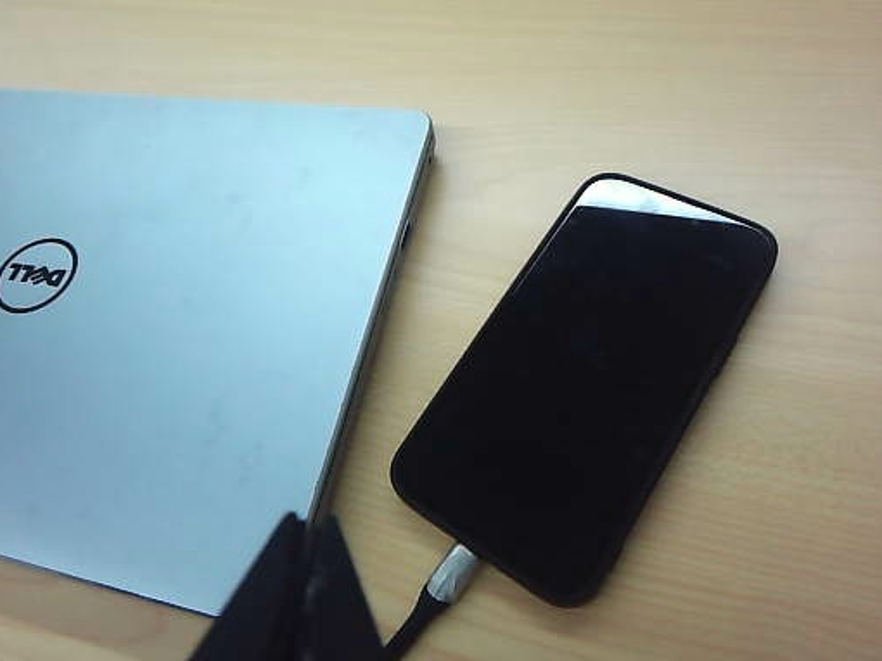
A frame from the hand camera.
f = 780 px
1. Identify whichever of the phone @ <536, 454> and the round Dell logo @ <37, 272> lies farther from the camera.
round Dell logo
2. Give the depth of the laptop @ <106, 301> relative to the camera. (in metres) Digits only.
0.340
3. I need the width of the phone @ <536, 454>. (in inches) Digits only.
3.1
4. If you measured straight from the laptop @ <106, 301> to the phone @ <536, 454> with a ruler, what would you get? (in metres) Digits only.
0.192
